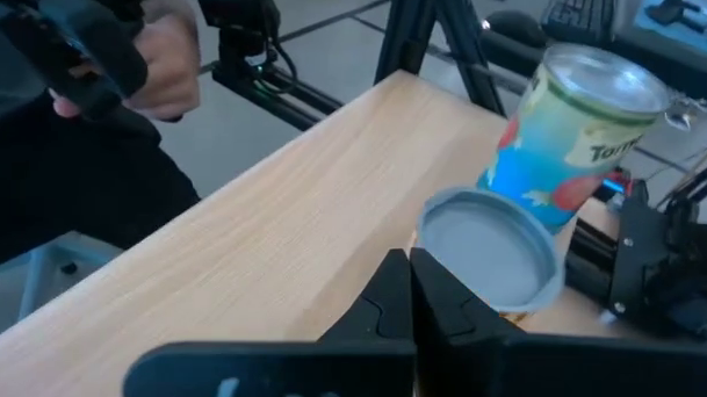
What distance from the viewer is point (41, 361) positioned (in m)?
0.148

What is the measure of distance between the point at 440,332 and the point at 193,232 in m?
0.163

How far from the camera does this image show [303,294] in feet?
0.594

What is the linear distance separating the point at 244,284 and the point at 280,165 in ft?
0.283

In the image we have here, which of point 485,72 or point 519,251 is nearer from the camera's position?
point 519,251

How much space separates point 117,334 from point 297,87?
0.433m

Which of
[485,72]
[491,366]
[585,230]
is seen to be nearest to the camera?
[491,366]

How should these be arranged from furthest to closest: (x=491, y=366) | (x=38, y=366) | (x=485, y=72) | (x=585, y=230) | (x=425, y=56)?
(x=585, y=230)
(x=425, y=56)
(x=485, y=72)
(x=38, y=366)
(x=491, y=366)

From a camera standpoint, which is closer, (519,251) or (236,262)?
(519,251)

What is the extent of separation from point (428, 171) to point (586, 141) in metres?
0.096

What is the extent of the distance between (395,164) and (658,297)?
32.3 centimetres

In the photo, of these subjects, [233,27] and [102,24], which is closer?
[102,24]

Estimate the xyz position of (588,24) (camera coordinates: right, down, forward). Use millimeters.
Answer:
(438, -324, 685)

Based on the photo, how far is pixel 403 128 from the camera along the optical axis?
0.935ft

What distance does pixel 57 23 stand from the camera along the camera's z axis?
224 millimetres

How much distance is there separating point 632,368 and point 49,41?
0.319 meters

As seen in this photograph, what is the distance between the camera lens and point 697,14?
609 mm

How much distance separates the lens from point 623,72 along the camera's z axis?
19.1 cm

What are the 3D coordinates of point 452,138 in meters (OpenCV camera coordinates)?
(0.075, -0.045, 0.284)

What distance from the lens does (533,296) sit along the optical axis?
0.140 m

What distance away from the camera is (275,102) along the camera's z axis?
0.523m

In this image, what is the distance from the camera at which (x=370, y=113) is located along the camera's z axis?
0.959ft

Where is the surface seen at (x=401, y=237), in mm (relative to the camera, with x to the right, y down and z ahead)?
(27, 22, 213)
